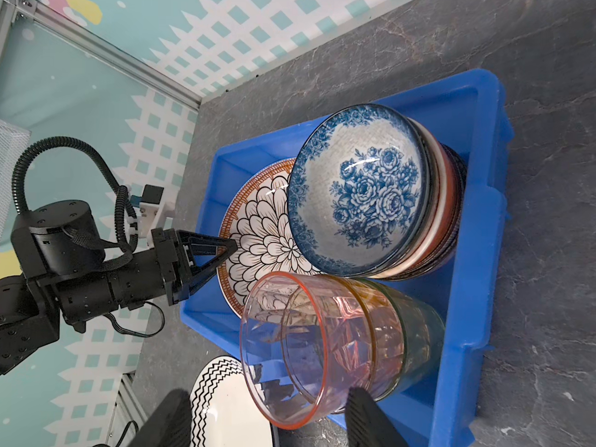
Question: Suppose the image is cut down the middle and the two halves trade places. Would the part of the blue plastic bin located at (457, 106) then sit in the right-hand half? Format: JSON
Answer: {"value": "no"}

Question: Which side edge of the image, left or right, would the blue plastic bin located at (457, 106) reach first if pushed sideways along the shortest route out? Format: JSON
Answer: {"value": "right"}

